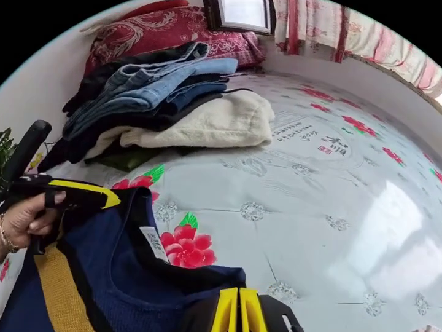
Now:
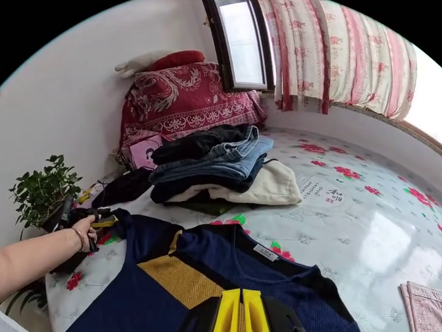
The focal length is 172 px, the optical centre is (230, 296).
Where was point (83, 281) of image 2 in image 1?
[7, 271]
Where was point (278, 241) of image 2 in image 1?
[198, 213]
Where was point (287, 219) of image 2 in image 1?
[235, 171]
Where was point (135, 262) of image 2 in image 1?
[34, 252]
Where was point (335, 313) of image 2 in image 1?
out of view
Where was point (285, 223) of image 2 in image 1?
[226, 178]
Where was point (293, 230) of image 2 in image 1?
[237, 192]
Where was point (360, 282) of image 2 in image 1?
[345, 321]
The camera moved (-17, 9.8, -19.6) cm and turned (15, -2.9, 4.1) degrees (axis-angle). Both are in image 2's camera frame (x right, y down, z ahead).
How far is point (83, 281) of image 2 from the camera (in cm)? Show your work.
Same point in image 1: (7, 271)
Lens distortion: too large to triangulate
Estimated depth ≈ 47.9 cm
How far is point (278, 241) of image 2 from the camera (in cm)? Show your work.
Same point in image 1: (198, 213)
Lens distortion: too large to triangulate
Estimated depth ≈ 44.5 cm
